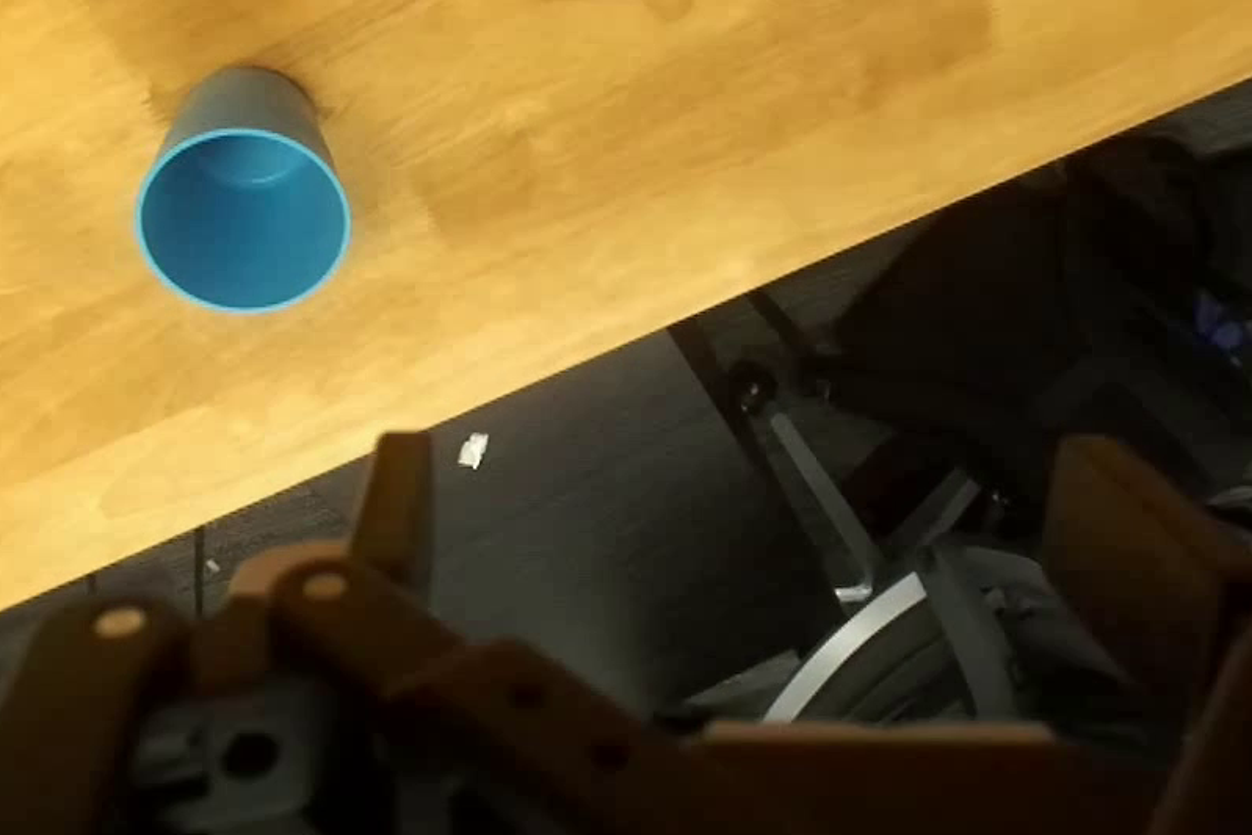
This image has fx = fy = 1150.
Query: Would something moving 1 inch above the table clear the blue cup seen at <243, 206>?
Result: No
